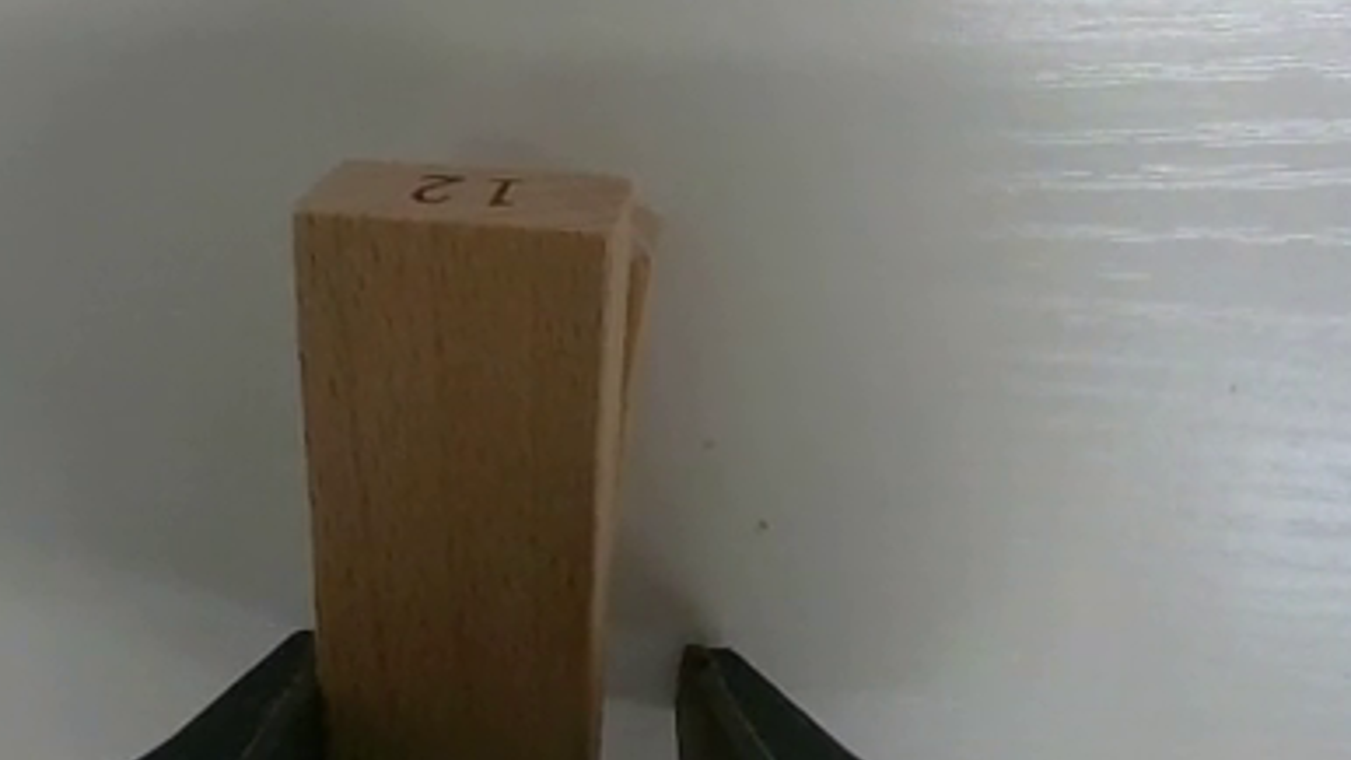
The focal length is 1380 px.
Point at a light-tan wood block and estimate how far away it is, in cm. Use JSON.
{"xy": [470, 292], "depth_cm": 10.4}
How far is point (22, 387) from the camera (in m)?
0.148
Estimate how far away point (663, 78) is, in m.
0.122
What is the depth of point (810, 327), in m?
0.130
